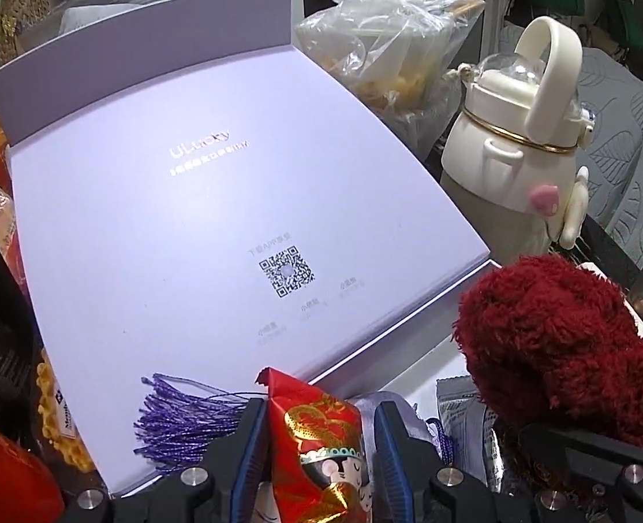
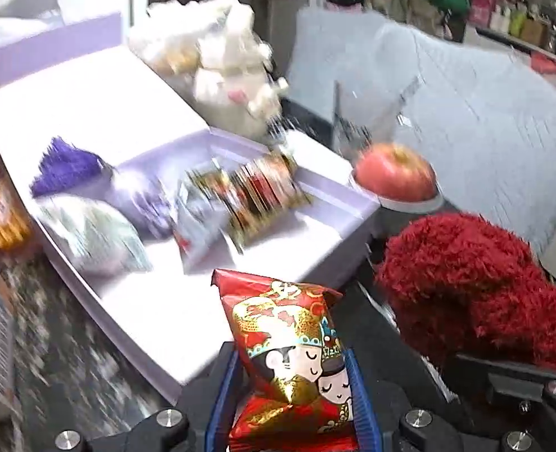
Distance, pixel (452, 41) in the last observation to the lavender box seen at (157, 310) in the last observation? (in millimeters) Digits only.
2746
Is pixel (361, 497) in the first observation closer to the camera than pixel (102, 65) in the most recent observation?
Yes
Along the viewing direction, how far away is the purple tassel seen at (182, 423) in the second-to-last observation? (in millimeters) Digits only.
113
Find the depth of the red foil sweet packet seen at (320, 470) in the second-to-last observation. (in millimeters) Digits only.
96
